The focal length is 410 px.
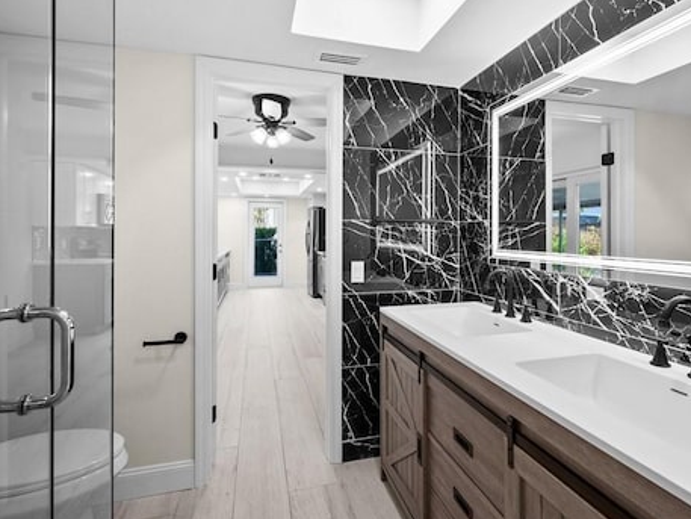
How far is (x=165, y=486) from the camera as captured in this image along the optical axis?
2.29 meters

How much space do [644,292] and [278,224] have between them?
389 inches

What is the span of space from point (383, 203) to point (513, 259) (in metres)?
0.84

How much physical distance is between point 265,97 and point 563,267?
8.70 ft

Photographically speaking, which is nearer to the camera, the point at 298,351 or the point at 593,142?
the point at 593,142

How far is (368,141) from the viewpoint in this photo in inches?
97.6

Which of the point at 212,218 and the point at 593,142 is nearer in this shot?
the point at 593,142

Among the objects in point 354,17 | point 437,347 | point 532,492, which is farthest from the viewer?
point 354,17

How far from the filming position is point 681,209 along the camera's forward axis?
1231 mm

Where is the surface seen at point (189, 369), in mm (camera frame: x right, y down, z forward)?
(-858, 613, 2338)

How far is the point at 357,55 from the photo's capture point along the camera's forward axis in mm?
2140

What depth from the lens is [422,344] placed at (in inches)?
67.7

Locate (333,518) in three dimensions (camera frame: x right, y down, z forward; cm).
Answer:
(-5, 126, 201)

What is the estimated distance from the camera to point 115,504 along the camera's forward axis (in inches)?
88.6

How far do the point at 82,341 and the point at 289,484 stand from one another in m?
1.49

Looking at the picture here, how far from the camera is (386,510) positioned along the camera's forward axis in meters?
2.05

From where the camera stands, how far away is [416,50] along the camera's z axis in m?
2.07

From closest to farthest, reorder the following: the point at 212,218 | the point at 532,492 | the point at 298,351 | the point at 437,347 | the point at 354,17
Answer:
the point at 532,492
the point at 437,347
the point at 354,17
the point at 212,218
the point at 298,351

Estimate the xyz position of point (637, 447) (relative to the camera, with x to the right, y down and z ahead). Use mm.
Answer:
(549, 351, 734)

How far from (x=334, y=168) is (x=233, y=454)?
6.23 feet

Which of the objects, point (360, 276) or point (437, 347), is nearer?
point (437, 347)

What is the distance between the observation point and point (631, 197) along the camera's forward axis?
55.8 inches

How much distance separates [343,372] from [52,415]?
1581 millimetres
